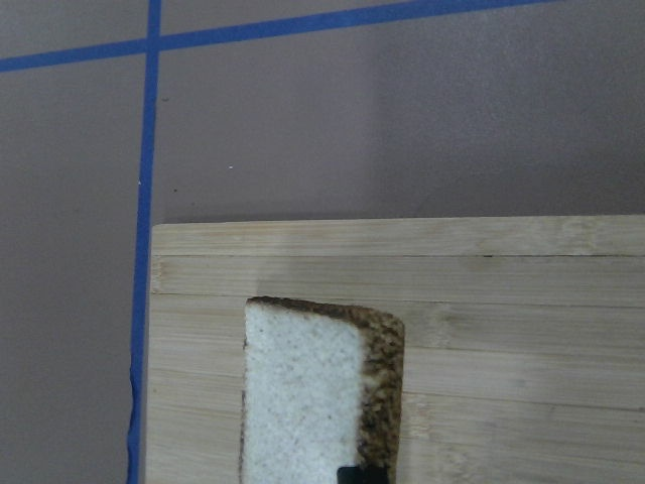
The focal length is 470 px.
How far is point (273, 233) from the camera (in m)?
0.263
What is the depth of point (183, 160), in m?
0.303
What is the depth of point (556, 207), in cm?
23.7
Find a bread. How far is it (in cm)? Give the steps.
Position in the image: (307, 394)
Edges: (244, 389), (401, 394)
Apparent span = √((401 - 244)² + (394 - 389)²) = 157 px
True span ≈ 5.6 cm
Depth = focal length · true span / apparent span = 470 · 5.6 / 157 = 16.8 cm
